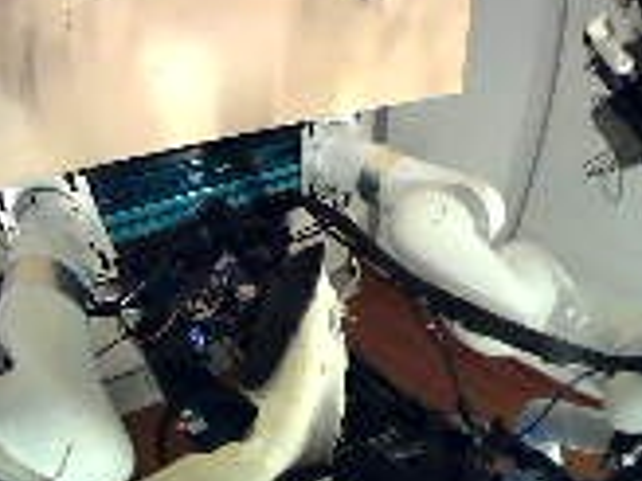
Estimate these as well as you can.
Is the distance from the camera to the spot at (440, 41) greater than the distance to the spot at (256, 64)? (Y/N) Y
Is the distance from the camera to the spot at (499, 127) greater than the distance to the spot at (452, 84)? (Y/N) Y
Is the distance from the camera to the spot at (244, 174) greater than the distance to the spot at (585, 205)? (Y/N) N
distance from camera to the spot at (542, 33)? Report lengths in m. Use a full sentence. The spot at (542, 33) has a depth from the camera of 0.653m.
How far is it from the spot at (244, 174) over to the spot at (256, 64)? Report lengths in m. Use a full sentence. The straight-line distance between the spot at (244, 174) and the spot at (256, 64) is 0.178m.
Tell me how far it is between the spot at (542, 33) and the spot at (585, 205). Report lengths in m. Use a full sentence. The vector from the spot at (542, 33) to the spot at (585, 205) has a length of 0.658m.
